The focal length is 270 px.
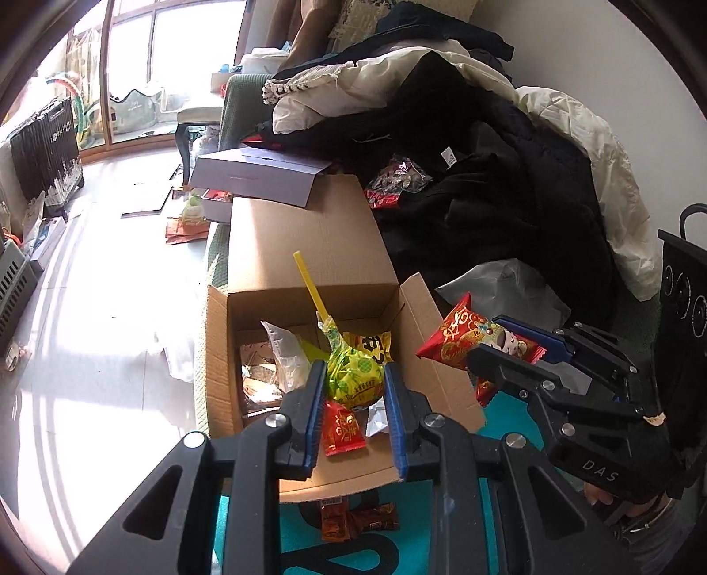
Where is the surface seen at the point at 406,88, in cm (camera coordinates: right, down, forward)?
(9.3, -36.5, 35.8)

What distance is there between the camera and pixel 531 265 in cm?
39.6

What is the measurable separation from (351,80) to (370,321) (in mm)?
442

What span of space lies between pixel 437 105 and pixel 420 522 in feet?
2.07

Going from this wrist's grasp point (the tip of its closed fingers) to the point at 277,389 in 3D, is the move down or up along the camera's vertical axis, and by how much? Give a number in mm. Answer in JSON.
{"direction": "down", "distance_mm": 74}

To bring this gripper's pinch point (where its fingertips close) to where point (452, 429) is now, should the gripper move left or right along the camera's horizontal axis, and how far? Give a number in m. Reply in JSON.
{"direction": "right", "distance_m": 0.031}

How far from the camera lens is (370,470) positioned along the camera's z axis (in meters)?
0.29

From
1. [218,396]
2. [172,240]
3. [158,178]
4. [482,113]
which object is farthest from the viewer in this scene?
[158,178]

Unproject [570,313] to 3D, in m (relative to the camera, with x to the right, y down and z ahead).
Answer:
(0.426, 0.027, 0.404)

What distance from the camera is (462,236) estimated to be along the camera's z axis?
35.0 centimetres

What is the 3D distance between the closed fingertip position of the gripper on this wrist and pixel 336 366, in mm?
19

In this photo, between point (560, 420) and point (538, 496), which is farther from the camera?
point (560, 420)

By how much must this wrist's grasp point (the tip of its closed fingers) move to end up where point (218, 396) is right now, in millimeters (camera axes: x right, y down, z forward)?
(-122, 53, 83)

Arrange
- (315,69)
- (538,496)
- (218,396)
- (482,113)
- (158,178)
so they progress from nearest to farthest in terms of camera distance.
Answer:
(538,496), (218,396), (482,113), (315,69), (158,178)

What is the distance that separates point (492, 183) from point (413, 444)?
0.35 m

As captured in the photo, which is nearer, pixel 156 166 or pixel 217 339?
pixel 217 339

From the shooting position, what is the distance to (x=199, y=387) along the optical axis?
212 mm

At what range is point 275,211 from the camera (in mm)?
381

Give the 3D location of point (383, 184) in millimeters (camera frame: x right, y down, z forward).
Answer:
(53, -197, 436)

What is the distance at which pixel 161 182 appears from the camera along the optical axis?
1.06 m

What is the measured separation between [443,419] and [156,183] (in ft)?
5.17

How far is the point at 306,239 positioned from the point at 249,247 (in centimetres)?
8.0

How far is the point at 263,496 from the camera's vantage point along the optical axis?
0.162ft

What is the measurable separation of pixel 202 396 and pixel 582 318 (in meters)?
0.55

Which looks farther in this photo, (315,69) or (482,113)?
(315,69)

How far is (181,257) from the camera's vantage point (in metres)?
0.87

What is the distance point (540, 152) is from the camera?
0.26 m
